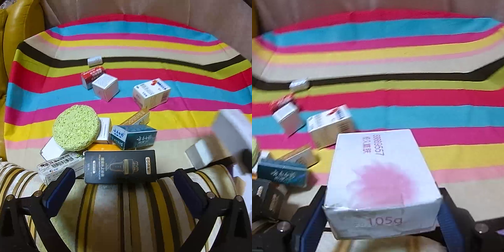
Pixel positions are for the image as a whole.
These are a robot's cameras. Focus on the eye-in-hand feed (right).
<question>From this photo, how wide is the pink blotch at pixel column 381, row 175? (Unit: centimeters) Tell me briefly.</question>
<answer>The pink blotch at pixel column 381, row 175 is approximately 3.8 cm in width.</answer>
